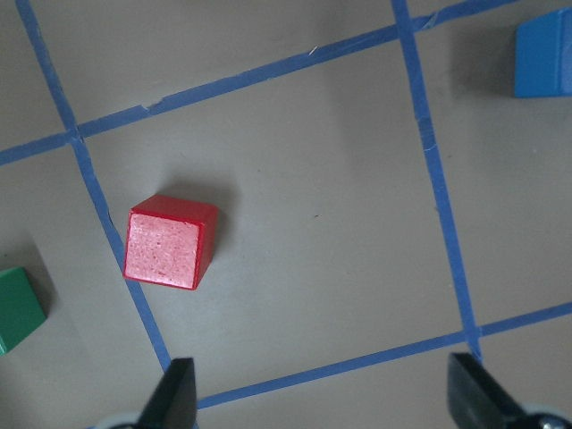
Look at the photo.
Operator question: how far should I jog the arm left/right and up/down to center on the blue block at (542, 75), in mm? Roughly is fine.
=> 146 mm right, 132 mm up
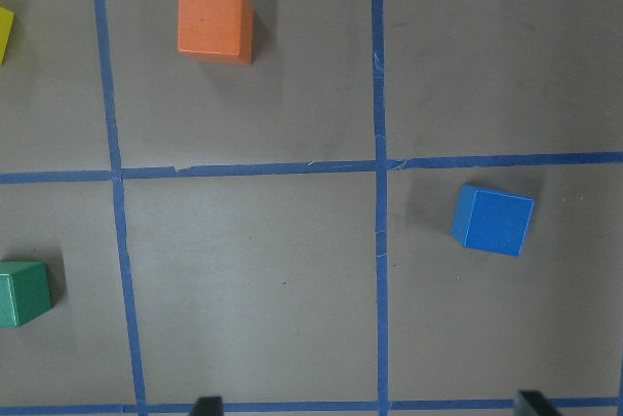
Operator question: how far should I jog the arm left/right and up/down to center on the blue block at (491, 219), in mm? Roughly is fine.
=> 119 mm right, 42 mm up
